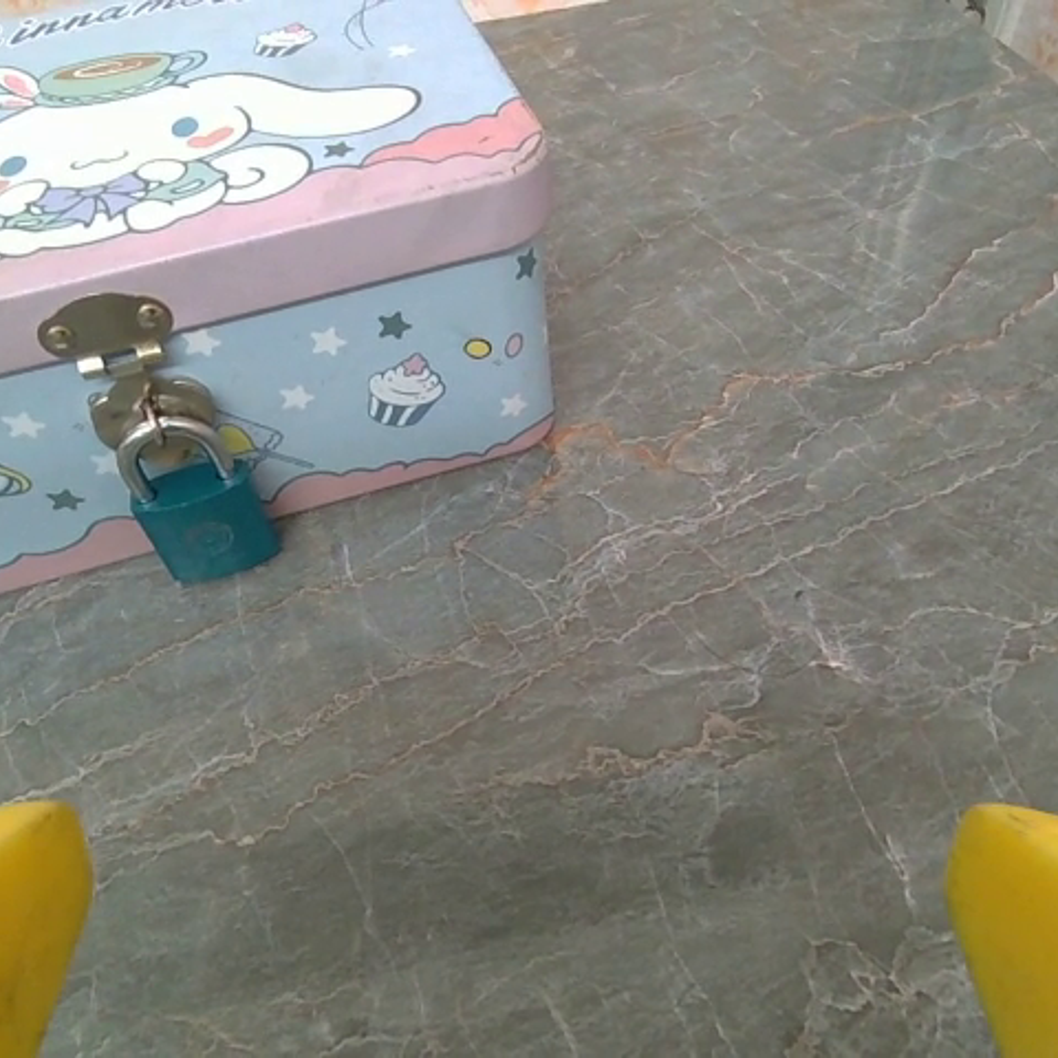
Operator: Quick one: is the padlock under 1 cm wide?
Robot: No
Operator: If I drew a straight line from the pale blue cartoon tin @ (314,181) to the padlock @ (206,523), how long would it be? Tell me briefly.
Robot: Just about 7.4 cm.
Operator: From where this photo was taken, how far away is the pale blue cartoon tin? Tell me briefly.
Robot: Approximately 15.9 cm.
Operator: Checking: how far is the padlock from my camera right now? Tell me briefly.
Robot: Maybe 18.3 cm.
